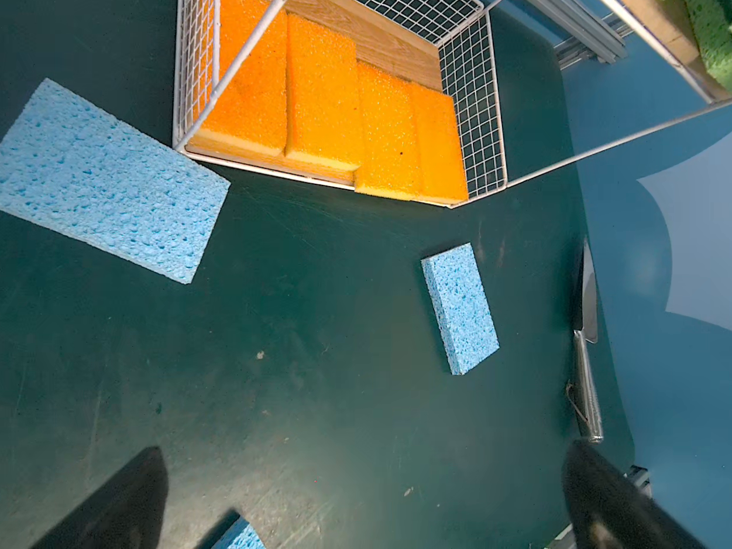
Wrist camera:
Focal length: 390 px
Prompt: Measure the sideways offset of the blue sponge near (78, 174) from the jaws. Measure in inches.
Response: Left: 6.6 inches.

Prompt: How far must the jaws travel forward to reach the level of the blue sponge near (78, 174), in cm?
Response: Approx. 15.5 centimeters.

